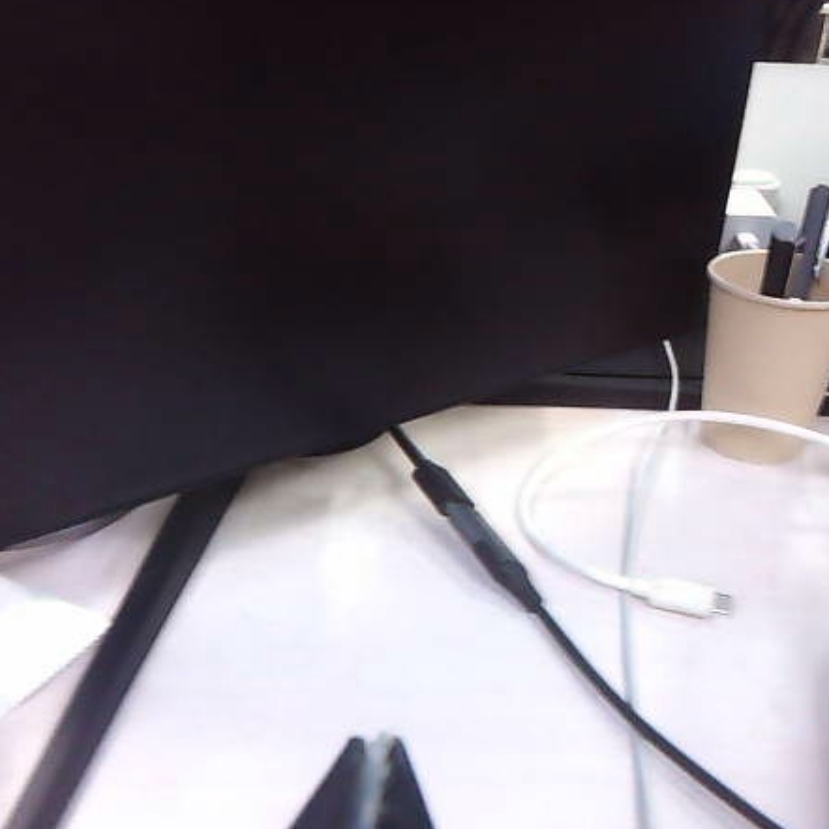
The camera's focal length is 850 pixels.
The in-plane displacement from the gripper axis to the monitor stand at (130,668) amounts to 4.4 inches left and 5.8 inches down.
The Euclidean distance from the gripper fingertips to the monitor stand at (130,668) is 9.7 inches.
